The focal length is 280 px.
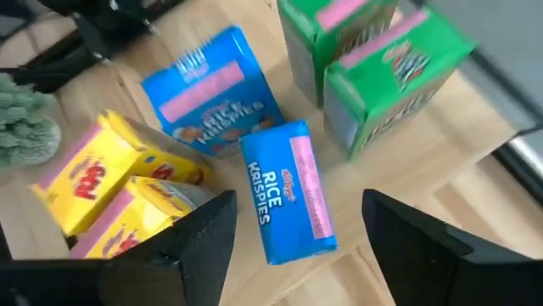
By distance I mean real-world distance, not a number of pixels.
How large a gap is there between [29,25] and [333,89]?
707 mm

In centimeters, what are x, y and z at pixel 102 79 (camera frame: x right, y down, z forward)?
(-32.5, -13.9, 50.9)

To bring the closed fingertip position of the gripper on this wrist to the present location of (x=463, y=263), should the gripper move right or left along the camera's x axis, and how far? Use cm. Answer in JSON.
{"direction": "right", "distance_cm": 2.8}

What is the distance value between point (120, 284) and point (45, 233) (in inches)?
22.87

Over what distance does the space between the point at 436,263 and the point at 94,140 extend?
185 mm

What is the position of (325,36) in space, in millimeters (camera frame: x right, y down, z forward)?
(30, -71, 165)

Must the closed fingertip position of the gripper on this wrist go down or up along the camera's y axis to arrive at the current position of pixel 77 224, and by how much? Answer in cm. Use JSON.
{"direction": "down", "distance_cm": 2.4}

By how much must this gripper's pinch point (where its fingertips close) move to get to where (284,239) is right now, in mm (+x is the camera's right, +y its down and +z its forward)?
(-6, 23, 24)

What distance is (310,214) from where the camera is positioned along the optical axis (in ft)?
0.44

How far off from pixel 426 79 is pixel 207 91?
0.12 metres

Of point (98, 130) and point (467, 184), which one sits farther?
point (467, 184)

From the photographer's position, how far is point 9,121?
395mm

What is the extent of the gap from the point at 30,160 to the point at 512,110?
64.2 cm

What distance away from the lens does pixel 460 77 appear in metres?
0.26

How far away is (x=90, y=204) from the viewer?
16.4 centimetres

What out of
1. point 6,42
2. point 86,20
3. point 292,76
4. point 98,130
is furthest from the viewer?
point 6,42

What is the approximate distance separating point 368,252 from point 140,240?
1.044 ft

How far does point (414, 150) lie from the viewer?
25.8cm

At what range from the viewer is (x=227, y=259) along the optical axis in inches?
3.61

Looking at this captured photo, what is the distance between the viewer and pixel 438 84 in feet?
0.56

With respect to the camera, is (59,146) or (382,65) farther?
(59,146)

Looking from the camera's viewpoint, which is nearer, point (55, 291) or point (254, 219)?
point (55, 291)

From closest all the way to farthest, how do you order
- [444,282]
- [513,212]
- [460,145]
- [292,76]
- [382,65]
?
1. [444,282]
2. [382,65]
3. [460,145]
4. [292,76]
5. [513,212]

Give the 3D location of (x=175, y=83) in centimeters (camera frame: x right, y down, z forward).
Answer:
(-6.0, -4.2, 16.2)

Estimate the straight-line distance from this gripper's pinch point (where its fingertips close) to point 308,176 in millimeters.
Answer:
32

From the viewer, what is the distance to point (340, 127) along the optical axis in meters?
0.20

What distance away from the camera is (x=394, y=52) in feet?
0.49
